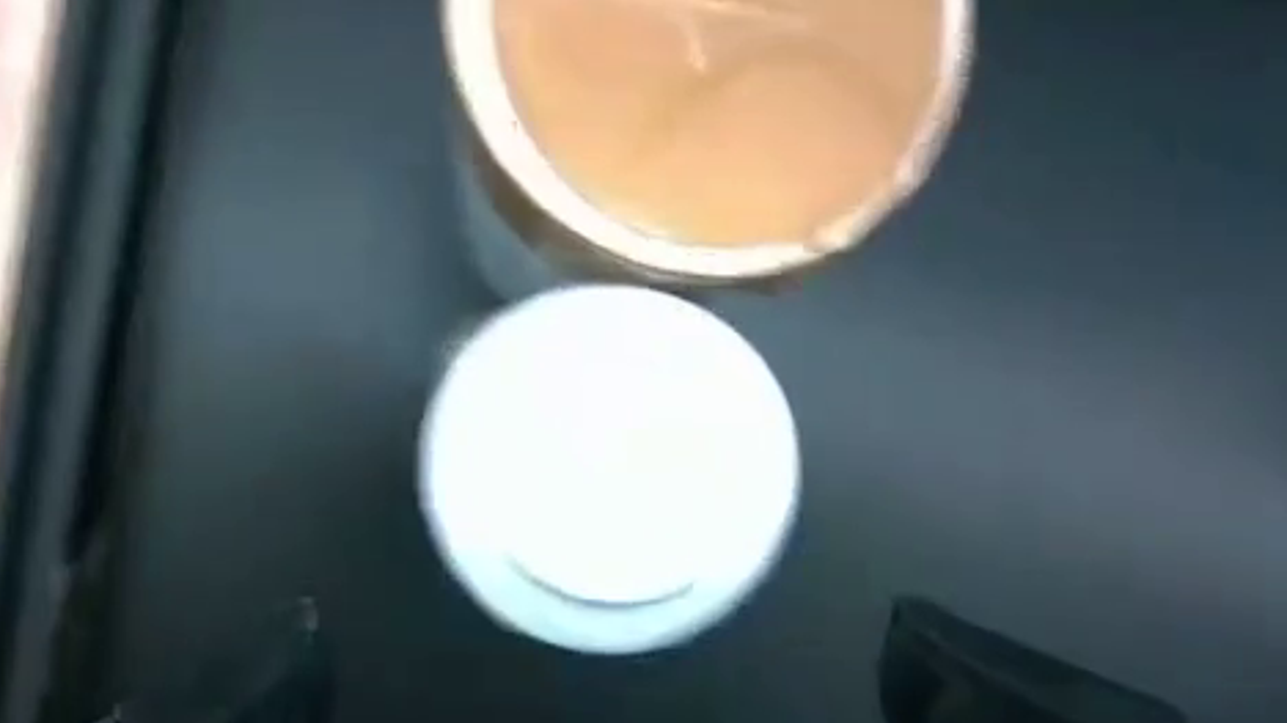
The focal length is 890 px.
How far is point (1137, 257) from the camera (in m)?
0.23
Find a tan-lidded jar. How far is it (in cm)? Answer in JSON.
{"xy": [710, 114], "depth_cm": 10.3}
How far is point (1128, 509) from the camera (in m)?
0.24
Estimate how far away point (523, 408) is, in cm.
10.9
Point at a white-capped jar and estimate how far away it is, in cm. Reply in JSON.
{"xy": [606, 468], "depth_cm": 10.8}
